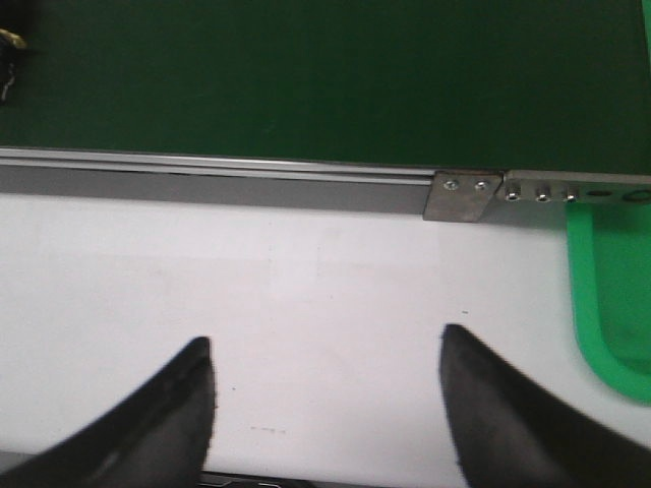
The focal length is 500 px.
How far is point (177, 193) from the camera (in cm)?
33.7
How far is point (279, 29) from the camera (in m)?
0.29
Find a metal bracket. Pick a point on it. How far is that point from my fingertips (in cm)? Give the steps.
Where the fingertips would meet: pixel (335, 369), depth ≈ 11.7 cm
Metal bracket: pixel (460, 197), depth ≈ 28.2 cm
Ahead = object depth − fingertip depth = 28.2 − 11.7 = 16.5 cm
Right of the fingertips ≈ 7.5 cm
Down from the fingertips ≈ -5.1 cm
Distance = √(ahead² + right² + down²) = √(16.5² + 7.5² + (-5.1)²) = 18.8 cm
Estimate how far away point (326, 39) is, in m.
0.28
